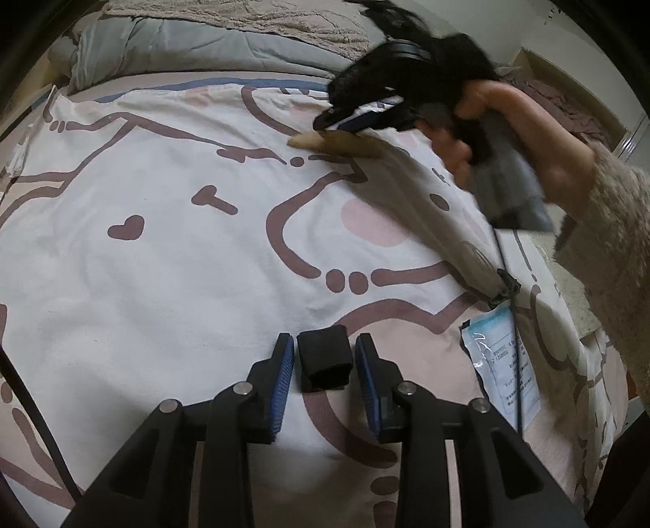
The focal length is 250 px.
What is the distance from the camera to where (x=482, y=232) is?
0.22 meters

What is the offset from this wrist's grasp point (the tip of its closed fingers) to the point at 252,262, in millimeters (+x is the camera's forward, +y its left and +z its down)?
(2, 37, -43)

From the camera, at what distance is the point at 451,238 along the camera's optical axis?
0.644 ft

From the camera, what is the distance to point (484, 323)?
155 mm

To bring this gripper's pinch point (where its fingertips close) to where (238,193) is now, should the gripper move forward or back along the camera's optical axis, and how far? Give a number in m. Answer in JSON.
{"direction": "forward", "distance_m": 0.024}

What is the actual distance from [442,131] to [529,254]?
0.779 ft

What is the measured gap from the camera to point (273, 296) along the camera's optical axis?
0.13 metres

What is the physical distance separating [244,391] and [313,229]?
0.11 metres

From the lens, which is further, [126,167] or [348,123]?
[348,123]

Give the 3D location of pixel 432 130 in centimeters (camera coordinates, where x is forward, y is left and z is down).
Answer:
(14.1, -7.8, -10.3)

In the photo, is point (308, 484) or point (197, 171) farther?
point (197, 171)

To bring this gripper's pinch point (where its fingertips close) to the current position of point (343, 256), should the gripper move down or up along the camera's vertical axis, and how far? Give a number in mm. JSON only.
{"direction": "up", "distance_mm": 48}

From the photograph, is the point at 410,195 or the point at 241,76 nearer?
the point at 410,195

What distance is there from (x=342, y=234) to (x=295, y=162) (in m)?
0.08

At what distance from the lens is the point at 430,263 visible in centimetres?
17.2

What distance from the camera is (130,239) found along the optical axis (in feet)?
0.38

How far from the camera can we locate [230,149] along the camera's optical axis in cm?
17.4

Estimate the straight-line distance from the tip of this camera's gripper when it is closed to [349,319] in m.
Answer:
0.02

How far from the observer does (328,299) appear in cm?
13.5

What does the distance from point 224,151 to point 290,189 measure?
0.07 meters

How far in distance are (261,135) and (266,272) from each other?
0.462 ft

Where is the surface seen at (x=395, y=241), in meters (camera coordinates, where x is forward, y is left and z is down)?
(0.172, -0.053, -0.025)

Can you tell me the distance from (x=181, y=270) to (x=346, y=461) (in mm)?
126

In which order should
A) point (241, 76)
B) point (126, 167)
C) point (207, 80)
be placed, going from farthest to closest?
point (241, 76) > point (207, 80) > point (126, 167)

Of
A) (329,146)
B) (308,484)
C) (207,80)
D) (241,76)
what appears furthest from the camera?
(241,76)

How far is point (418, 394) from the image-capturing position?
0.243ft

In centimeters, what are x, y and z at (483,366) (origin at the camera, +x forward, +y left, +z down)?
(13.9, -11.2, 6.2)
